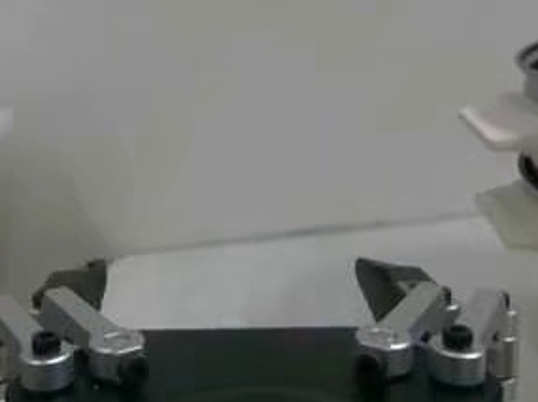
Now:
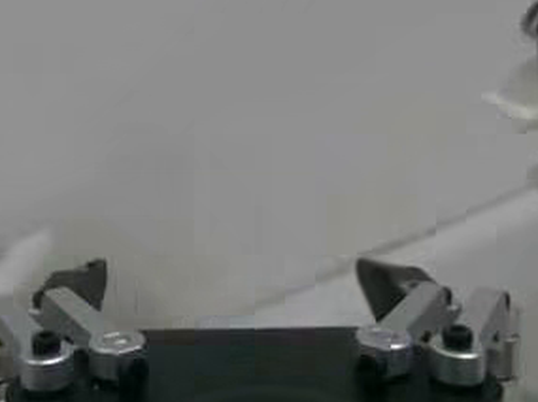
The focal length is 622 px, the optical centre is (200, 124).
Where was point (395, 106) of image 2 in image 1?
[373, 100]
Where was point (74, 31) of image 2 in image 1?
out of view
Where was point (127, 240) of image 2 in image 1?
[82, 145]
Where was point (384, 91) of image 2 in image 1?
[368, 82]
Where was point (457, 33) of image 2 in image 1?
[454, 50]
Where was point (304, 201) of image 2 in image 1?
[261, 160]
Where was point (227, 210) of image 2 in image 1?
[186, 146]
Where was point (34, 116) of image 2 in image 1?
out of view
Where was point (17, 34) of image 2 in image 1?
out of view
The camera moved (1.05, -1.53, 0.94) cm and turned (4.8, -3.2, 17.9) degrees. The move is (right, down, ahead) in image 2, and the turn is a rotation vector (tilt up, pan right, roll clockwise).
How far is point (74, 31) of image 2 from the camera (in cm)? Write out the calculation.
Same point in image 1: out of view, so can't triangulate
Depth by eye ≈ 69.7 cm
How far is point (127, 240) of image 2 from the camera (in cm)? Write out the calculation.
Same point in image 1: (82, 145)
Lens distortion: small
Without the rotation = (82, 145) rotated by (-4.8, 3.2, -17.9) degrees = (136, 226)
Shift in y = 226 − 240 = -14 px
Pixels from centre = 226 − 124 = 102 px
Depth = (focal length × move down − pixels from centre × move ahead) / shift = (622 × (-1.53) − 102 × 0.94) / (-14) = (-951.66 − 95.88) / (-14) = -1047.54 / (-14) = 74.8 cm
